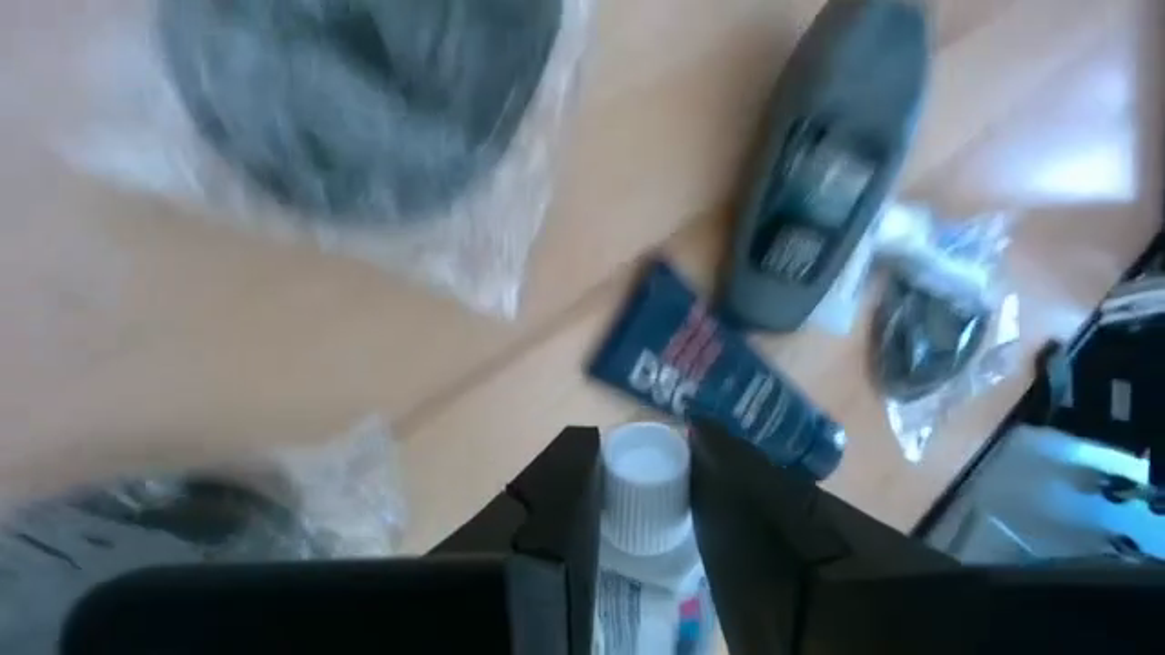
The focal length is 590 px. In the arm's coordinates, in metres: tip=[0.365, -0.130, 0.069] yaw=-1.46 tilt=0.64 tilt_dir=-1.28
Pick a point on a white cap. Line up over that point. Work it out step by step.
White cap: at (641, 492)
Where the gripper would land: (501, 367)
Offset right in the picture ≈ -0.011 m (as if seen from straight overhead; perspective puts the point's pixel right of the landing spot)
Offset up in the picture ≈ -0.002 m
Picture right, in the arm's axes = (cos(yaw), sin(yaw)) = (cos(-1.46), sin(-1.46)) = (0.111, -0.994)
Picture up, in the arm's axes = (-sin(yaw), cos(yaw)) = (0.994, 0.111)
Move = offset right * picture right + offset up * picture up = -0.011 * (0.111, -0.994) + (-0.002) * (0.994, 0.111) = (-0.003, 0.011) m
Goal = tip + move = (0.365, -0.130) + (-0.003, 0.011) = (0.362, -0.119) m
Distance to move = sqrt((-0.003)^2 + 0.011^2) = 0.011 m
Already lined up (within 0.02 m)? 0.011 < 0.02, so yes
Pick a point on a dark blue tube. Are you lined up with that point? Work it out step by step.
Dark blue tube: at (718, 372)
Where the gripper would land: (501, 367)
Offset right in the picture ≈ 0.072 m
Offset up in the picture ≈ -0.012 m
Picture right, in the arm's axes = (cos(yaw), sin(yaw)) = (cos(-1.46), sin(-1.46)) = (0.111, -0.994)
Picture up, in the arm's axes = (-sin(yaw), cos(yaw)) = (0.994, 0.111)
Move = offset right * picture right + offset up * picture up = 0.072 * (0.111, -0.994) + (-0.012) * (0.994, 0.111) = (-0.004, -0.073) m
Goal = tip + move = (0.365, -0.130) + (-0.004, -0.073) = (0.361, -0.203) m
Distance to move = sqrt((-0.004)^2 + (-0.073)^2) = 0.073 m
Lined up (within 0.02 m)? 0.073 >= 0.02, so no
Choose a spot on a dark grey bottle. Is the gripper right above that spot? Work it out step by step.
Dark grey bottle: at (829, 155)
Where the gripper would land: (501, 367)
Offset right in the picture ≈ 0.101 m
Offset up in the picture ≈ 0.054 m
Picture right, in the arm's axes = (cos(yaw), sin(yaw)) = (cos(-1.46), sin(-1.46)) = (0.111, -0.994)
Picture up, in the arm's axes = (-sin(yaw), cos(yaw)) = (0.994, 0.111)
Move = offset right * picture right + offset up * picture up = 0.101 * (0.111, -0.994) + 0.054 * (0.994, 0.111) = (0.065, -0.094) m
Goal = tip + move = (0.365, -0.130) + (0.065, -0.094) = (0.430, -0.224) m
Distance to move = sqrt(0.065^2 + (-0.094)^2) = 0.114 m
Lined up (within 0.02 m)? 0.114 >= 0.02, so no
